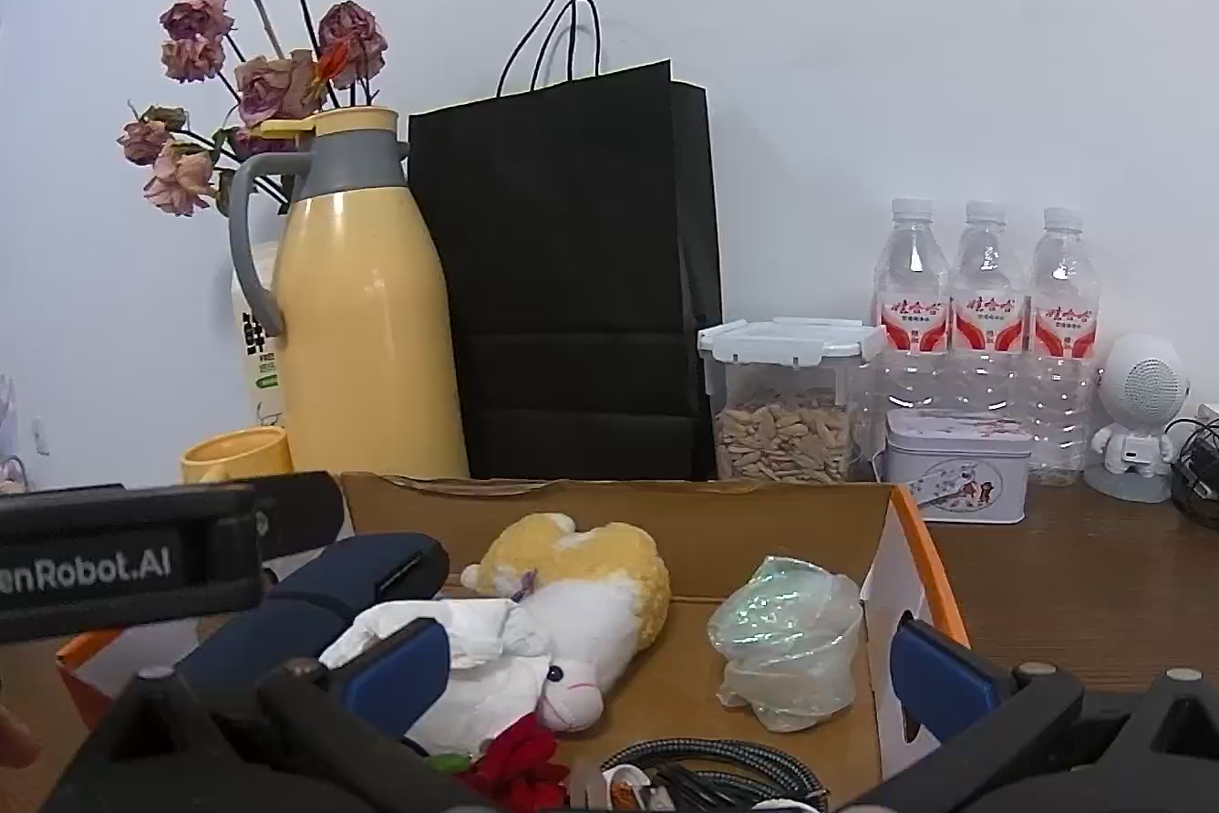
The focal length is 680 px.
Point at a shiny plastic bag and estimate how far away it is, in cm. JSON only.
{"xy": [784, 649], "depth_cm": 24.4}
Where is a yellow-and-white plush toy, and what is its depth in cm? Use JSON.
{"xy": [599, 589], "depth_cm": 28.1}
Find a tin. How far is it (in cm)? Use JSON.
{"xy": [959, 463], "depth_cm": 43.4}
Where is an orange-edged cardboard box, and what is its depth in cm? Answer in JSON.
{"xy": [907, 536], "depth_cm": 28.2}
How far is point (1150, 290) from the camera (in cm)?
46.5
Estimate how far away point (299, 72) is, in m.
0.417
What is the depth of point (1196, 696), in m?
0.070
